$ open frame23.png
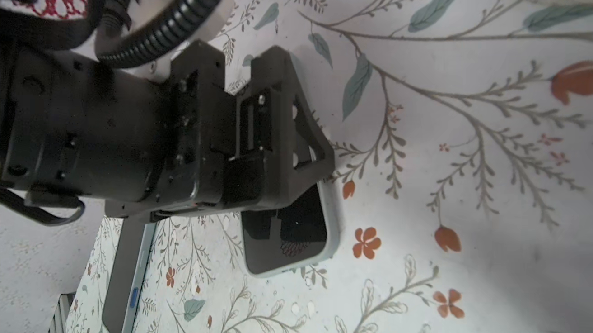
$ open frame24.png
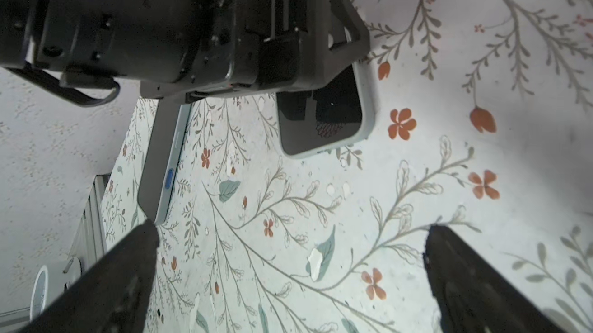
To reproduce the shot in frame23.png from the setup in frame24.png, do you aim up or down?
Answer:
up
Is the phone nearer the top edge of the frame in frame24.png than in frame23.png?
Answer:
yes
